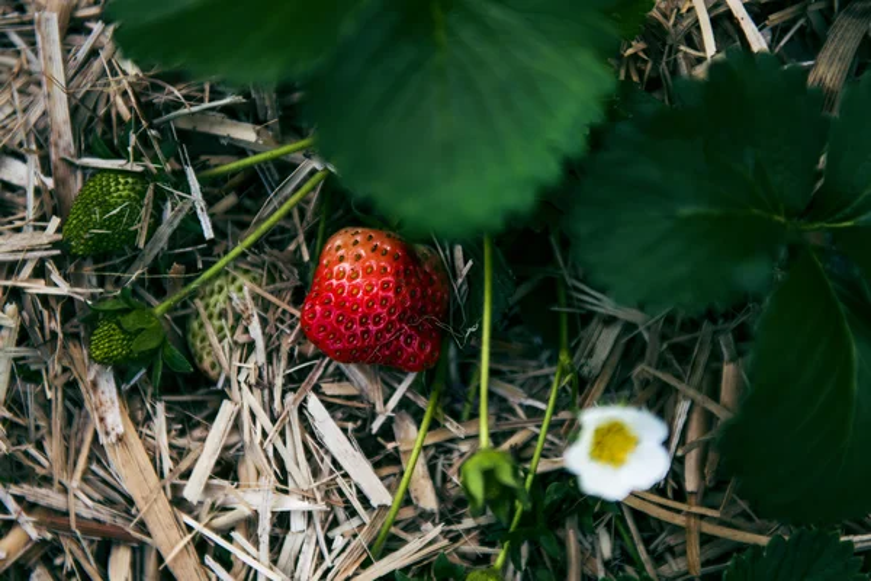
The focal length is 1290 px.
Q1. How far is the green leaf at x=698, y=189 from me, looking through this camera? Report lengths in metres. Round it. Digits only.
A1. 0.28

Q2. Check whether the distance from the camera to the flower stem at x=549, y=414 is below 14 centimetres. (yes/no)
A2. no

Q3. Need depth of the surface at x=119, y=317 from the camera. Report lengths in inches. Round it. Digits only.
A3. 13

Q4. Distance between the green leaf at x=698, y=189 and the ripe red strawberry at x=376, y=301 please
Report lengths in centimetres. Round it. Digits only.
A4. 8

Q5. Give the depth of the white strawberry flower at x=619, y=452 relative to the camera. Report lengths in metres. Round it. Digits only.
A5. 0.31

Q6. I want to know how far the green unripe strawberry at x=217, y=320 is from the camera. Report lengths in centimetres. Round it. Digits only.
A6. 34

